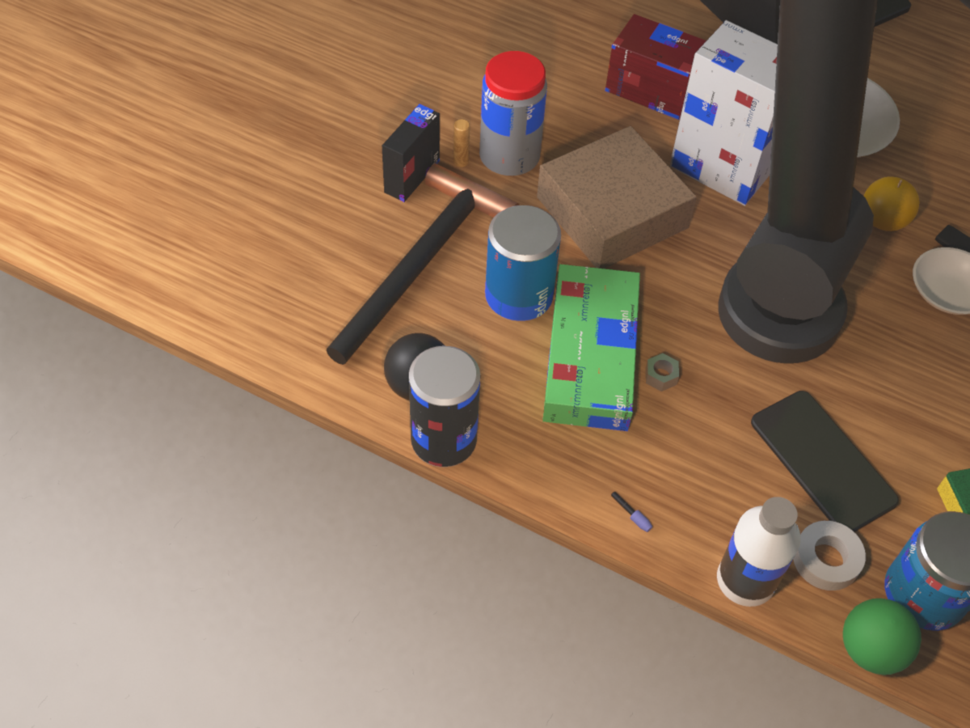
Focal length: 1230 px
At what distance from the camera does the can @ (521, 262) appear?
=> about 1.23 metres
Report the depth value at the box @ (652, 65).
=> about 1.45 metres
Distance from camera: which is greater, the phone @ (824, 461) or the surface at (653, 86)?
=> the surface at (653, 86)
